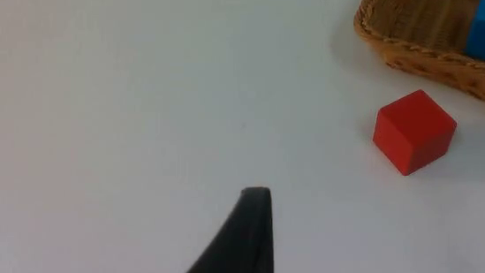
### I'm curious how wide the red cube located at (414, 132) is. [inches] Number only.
2.6

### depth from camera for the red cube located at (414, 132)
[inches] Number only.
18.3

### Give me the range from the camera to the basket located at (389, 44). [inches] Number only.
20.7

